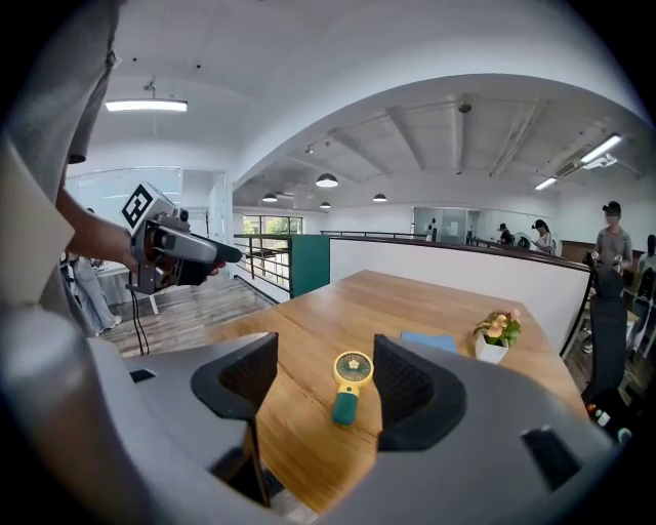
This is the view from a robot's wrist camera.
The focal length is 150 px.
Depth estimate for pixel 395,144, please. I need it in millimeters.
About 3718 millimeters.
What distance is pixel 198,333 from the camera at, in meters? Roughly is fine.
It's 1.31 meters away.
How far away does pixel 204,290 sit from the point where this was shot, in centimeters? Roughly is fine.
244 centimeters, roughly.
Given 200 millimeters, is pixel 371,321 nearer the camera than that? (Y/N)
N
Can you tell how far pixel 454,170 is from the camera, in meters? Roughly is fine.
Roughly 4.26 meters from the viewpoint.
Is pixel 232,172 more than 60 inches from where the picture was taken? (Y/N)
Y
